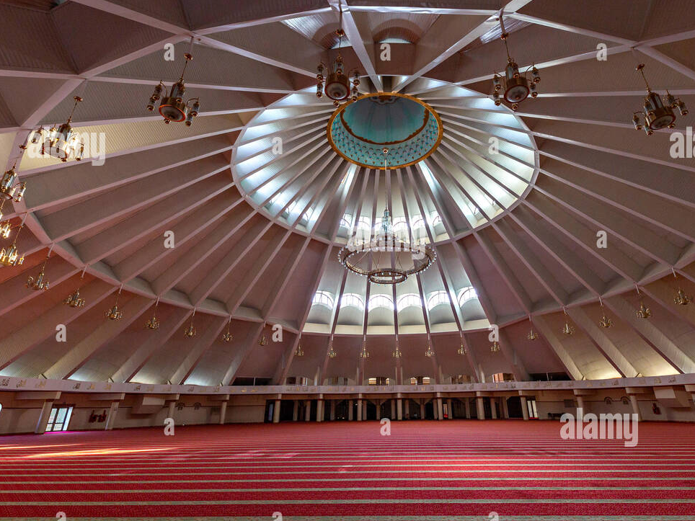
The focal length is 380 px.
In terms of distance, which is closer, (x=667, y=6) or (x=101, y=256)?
(x=667, y=6)

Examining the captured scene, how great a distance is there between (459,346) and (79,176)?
71.9 feet

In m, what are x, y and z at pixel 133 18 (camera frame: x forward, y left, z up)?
(6.22, 3.12, 3.58)

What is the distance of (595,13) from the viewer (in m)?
6.09

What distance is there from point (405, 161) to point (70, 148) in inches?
452

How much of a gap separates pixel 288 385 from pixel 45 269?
617 inches

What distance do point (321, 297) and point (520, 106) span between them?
56.2 ft

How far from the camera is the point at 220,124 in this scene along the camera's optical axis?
12184 mm

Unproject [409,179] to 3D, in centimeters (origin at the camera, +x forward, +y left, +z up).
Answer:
(1855, -312, 388)

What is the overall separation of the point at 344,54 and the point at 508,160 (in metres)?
8.58

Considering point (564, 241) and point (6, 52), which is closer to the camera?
point (6, 52)

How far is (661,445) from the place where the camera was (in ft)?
27.2

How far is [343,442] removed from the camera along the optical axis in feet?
36.6

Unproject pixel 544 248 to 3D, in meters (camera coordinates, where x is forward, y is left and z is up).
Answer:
(17.20, -9.32, 0.52)

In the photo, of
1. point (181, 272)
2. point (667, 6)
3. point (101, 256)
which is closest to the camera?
point (667, 6)

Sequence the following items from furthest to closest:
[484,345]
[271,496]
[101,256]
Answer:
[484,345] > [101,256] > [271,496]

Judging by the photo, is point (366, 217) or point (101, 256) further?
point (366, 217)

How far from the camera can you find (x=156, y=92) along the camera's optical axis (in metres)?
6.45

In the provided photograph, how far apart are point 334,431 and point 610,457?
12392 millimetres

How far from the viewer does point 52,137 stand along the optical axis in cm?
757

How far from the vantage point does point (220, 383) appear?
2434 centimetres

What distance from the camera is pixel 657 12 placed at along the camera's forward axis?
19.4 ft

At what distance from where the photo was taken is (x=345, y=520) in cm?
337
